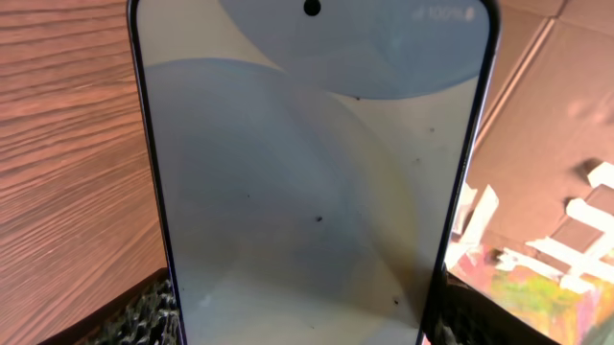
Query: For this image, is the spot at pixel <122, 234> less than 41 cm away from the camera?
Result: yep
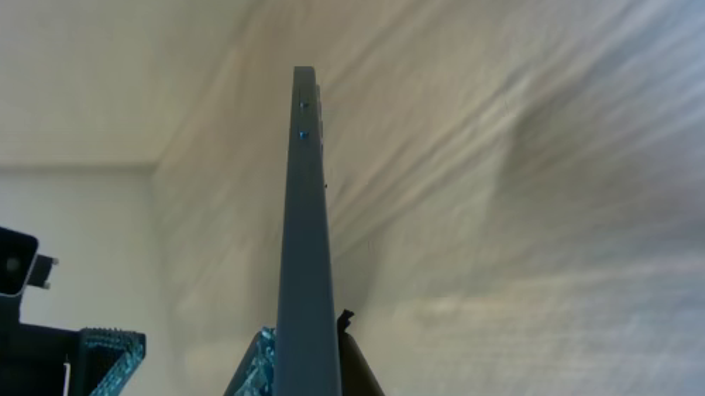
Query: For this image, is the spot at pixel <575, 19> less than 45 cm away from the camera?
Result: yep
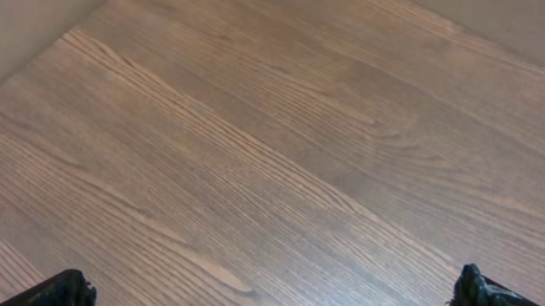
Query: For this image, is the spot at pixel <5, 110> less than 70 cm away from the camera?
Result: yep
